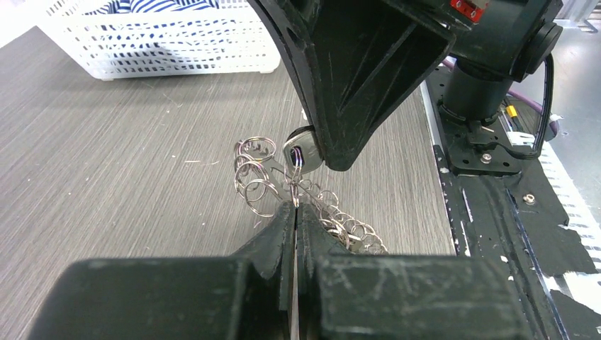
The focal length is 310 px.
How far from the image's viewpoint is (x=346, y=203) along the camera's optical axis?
0.969 ft

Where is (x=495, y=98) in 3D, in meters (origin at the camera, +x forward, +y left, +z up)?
(0.325, -0.208, 0.079)

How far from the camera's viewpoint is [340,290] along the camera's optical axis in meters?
0.032

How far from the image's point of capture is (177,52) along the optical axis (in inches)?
16.02

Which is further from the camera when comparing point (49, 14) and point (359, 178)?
point (49, 14)

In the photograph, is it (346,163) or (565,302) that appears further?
(565,302)

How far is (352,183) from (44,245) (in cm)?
29.2

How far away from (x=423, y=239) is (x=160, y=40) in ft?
1.261

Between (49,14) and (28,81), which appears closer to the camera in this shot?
(49,14)

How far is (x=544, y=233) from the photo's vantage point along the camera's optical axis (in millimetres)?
265

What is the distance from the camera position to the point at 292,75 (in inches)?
5.46

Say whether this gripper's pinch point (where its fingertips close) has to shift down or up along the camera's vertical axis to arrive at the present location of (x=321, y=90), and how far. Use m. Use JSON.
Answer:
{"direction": "up", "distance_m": 0.050}

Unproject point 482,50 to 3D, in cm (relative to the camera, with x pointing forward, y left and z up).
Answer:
(27.9, -16.7, 11.2)

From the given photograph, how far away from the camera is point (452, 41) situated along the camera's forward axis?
0.119 meters

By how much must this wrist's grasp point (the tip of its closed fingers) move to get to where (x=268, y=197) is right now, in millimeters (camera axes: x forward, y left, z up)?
(153, 29, -7)

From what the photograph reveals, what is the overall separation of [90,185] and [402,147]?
0.339 m

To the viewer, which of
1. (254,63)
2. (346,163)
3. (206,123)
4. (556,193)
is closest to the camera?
(346,163)

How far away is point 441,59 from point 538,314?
21.7 cm

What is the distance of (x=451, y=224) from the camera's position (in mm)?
277

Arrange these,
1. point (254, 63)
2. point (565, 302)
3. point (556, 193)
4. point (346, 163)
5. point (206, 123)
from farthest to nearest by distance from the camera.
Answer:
point (254, 63) > point (206, 123) > point (556, 193) > point (565, 302) > point (346, 163)

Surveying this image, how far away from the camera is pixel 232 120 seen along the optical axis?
383mm

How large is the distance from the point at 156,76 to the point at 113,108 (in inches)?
3.28

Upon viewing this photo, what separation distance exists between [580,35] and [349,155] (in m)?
0.606

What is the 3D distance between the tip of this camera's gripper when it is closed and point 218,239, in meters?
0.150

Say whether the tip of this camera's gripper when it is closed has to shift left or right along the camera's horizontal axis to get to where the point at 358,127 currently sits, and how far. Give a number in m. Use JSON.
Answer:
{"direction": "right", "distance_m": 0.030}

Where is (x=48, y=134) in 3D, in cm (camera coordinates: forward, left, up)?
(37.4, 31.1, 4.6)

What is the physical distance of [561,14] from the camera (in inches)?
21.63
